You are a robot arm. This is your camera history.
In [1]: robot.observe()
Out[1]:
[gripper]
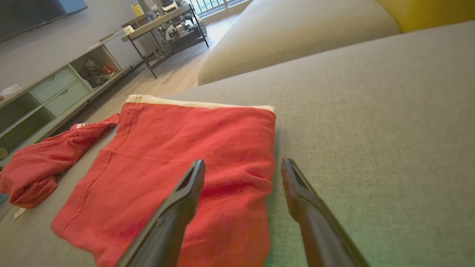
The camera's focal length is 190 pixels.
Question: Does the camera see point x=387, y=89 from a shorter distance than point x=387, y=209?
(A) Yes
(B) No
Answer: B

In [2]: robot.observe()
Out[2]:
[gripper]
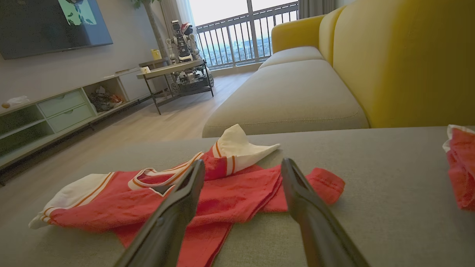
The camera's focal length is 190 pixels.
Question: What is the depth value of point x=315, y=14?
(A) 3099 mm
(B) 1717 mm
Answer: A

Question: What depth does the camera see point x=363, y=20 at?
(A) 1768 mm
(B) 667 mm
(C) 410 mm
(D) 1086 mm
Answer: B

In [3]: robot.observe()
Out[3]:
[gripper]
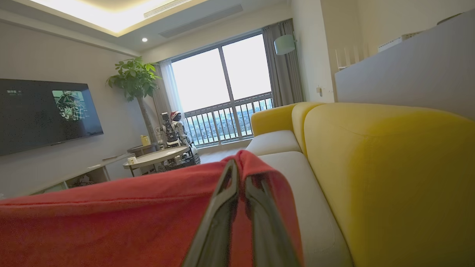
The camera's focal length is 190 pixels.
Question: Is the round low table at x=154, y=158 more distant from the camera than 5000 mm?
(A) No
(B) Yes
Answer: A

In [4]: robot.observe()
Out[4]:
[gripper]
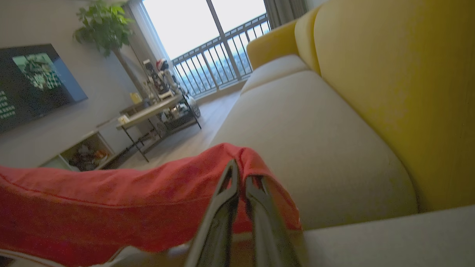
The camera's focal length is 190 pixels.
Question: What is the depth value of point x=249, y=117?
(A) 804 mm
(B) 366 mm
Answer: A

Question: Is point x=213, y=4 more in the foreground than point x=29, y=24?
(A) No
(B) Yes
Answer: A

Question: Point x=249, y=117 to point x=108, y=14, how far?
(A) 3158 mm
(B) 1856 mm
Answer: A

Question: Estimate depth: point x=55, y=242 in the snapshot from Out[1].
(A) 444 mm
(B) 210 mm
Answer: B

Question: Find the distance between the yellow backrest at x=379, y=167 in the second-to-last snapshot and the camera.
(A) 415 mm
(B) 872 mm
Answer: A

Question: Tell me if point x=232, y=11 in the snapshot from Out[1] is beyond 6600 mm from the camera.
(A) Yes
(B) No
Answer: B

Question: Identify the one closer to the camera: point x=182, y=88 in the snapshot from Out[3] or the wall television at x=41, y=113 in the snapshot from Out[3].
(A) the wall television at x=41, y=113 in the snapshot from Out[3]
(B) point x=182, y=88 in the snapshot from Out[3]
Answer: A

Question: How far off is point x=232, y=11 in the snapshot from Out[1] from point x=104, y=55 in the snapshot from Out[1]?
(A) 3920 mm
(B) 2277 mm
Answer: B

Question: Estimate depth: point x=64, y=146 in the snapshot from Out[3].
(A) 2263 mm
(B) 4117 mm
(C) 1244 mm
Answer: A

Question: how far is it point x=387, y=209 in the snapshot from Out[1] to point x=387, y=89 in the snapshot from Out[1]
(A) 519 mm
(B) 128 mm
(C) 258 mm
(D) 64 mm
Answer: B

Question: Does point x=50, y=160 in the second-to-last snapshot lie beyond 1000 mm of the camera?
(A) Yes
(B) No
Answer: A

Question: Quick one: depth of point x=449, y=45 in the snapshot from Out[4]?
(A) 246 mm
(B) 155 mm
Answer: A

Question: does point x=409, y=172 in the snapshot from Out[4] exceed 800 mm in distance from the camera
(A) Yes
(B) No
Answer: B

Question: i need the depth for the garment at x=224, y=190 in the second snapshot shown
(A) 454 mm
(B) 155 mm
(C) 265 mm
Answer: C

